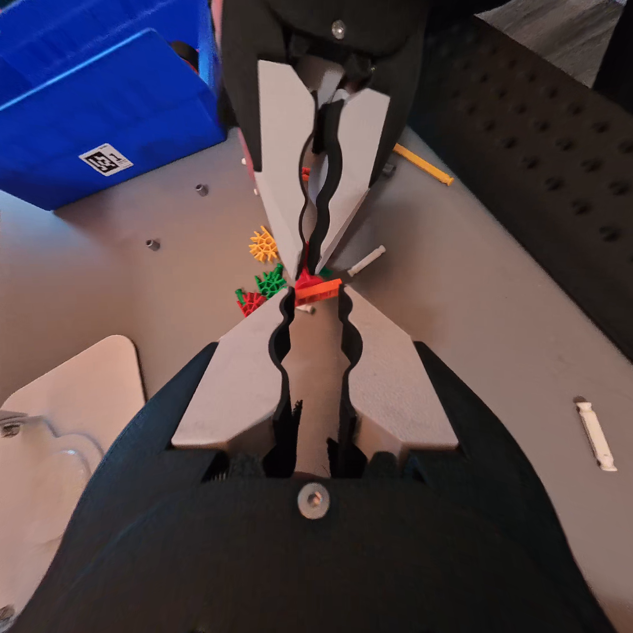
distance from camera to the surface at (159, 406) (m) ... 0.071
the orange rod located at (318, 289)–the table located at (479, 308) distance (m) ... 0.111
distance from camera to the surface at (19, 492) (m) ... 0.224
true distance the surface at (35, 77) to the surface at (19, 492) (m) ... 0.512
